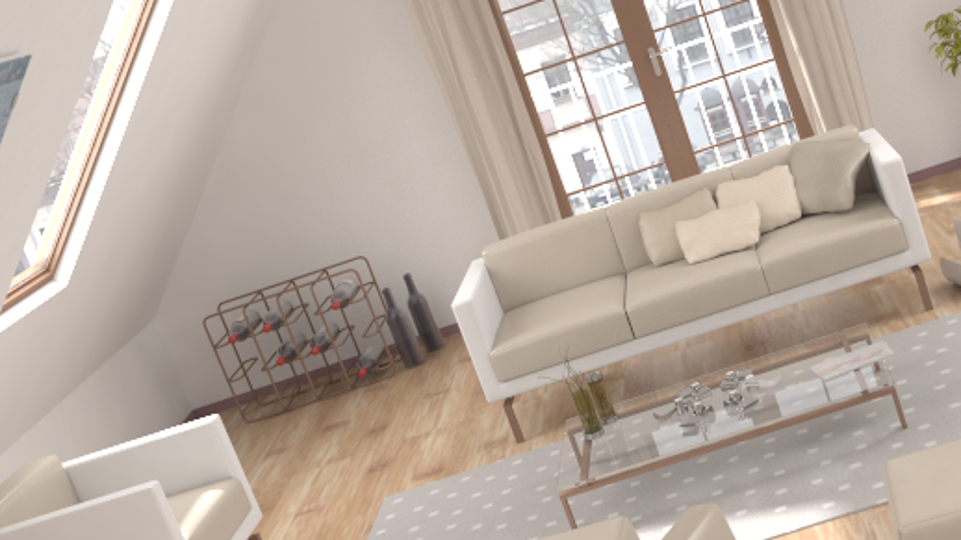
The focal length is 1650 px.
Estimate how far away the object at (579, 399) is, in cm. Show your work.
Endpoints: (563, 350), (595, 435)
Actual size ≈ 31.7 cm
Size in the image = √((595 - 563)² + (435 - 350)²) = 91 px
Depth = focal length · actual size / size in the image = 1650 · 31.7 / 91 = 574.8 cm
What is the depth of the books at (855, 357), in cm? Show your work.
Endpoints: (812, 372), (889, 347)
Actual size ≈ 27.9 cm
Size in the image = √((889 - 812)² + (372 - 347)²) = 81 px
Depth = focal length · actual size / size in the image = 1650 · 27.9 / 81 = 568.3 cm
